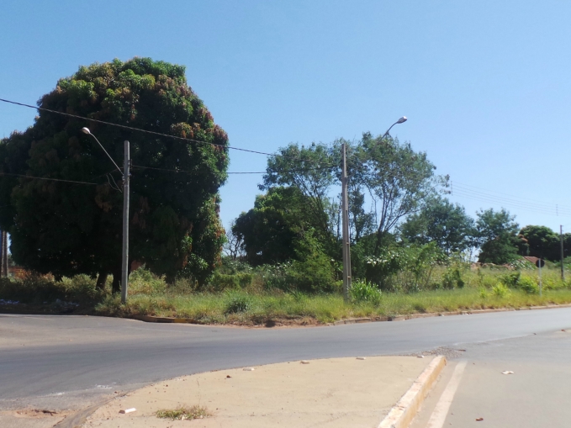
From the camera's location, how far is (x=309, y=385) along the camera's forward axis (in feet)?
25.9

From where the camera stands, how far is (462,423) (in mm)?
6663

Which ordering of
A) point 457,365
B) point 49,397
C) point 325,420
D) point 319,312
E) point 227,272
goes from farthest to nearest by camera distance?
point 227,272
point 319,312
point 457,365
point 49,397
point 325,420

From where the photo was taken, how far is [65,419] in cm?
624

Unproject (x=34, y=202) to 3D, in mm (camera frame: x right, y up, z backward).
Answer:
(-11420, 536, -25475)

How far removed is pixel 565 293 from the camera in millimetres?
36543

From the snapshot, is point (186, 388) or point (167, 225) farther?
point (167, 225)

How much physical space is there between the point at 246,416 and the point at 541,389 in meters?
4.94

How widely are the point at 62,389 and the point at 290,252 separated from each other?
4715 cm

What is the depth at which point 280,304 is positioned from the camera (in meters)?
21.4

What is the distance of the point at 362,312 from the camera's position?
2195 cm

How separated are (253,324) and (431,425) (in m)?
13.4

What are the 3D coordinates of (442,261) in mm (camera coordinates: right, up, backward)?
(10738, -3287, -40021)

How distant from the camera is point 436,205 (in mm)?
40332

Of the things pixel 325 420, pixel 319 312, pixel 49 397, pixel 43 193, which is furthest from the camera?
pixel 43 193

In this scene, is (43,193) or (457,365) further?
(43,193)

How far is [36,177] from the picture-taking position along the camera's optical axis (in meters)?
25.2

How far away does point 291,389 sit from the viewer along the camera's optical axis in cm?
757

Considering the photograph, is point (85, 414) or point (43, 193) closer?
point (85, 414)

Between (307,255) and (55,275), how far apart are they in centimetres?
1300

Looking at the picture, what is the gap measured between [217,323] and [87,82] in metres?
14.1

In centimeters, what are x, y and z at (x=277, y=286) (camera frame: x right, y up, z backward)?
(-48, -404, -3207)

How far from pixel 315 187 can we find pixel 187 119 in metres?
13.0
